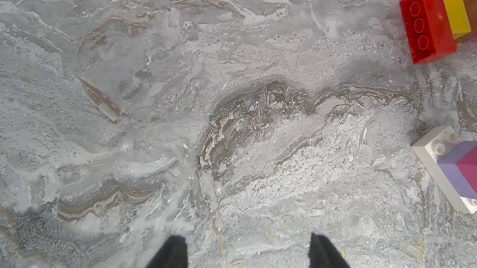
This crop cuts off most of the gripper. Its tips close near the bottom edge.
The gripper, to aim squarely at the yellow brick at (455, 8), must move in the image up.
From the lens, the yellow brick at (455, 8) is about 10 inches away.
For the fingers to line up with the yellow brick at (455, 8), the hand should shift 7 inches right.
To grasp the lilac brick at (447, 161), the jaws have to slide right.
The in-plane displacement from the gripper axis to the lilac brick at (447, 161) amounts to 7 inches right and 2 inches down.
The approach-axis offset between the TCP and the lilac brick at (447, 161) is 5 inches.
